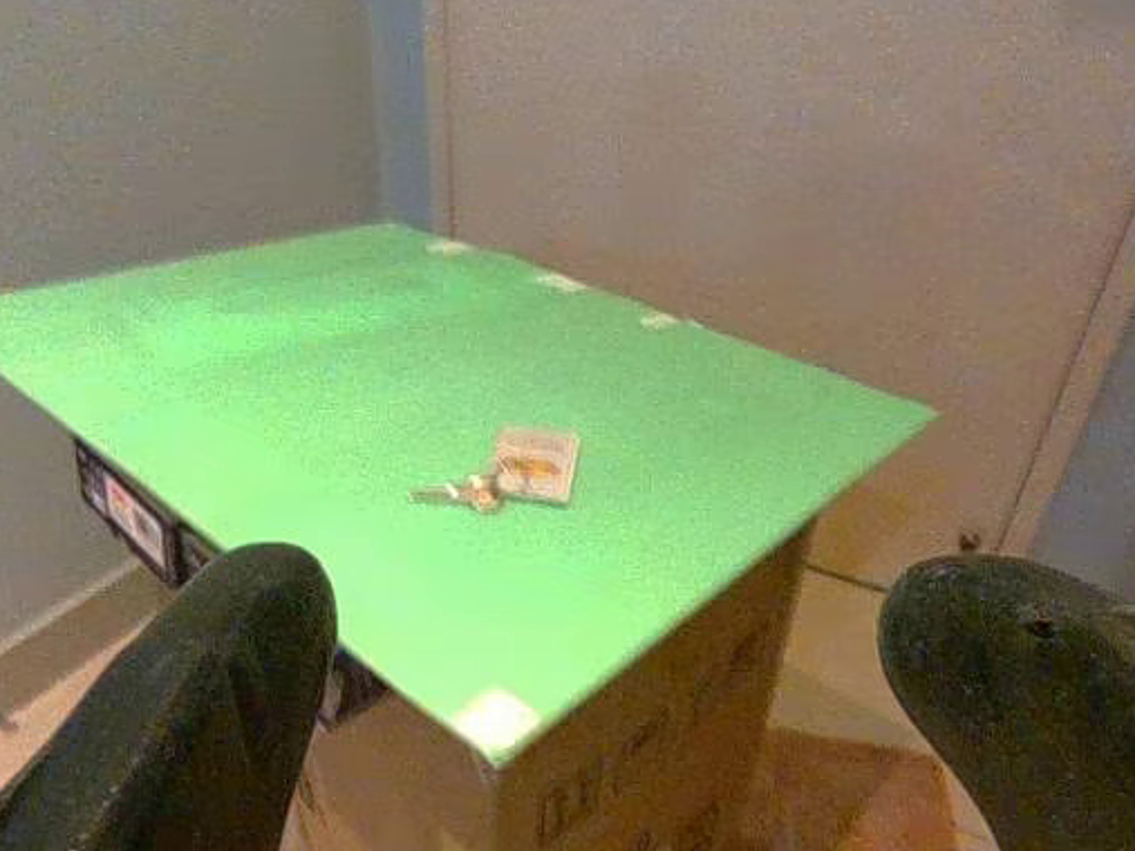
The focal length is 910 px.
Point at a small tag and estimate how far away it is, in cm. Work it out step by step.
Location: (533, 455)
Opposite edges: (495, 458), (573, 469)
Apparent span = sqrt((573 - 495)^2 + (469 - 458)^2) = 79 px
Physical span ≈ 4.6 cm
Distance from the camera = focal length * physical span / apparent span = 910 * 4.6 / 79 = 53.0 cm
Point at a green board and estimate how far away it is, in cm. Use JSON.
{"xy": [285, 384], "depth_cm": 60.1}
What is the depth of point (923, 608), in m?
0.095
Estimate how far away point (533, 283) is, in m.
0.819
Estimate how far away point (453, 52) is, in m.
1.252
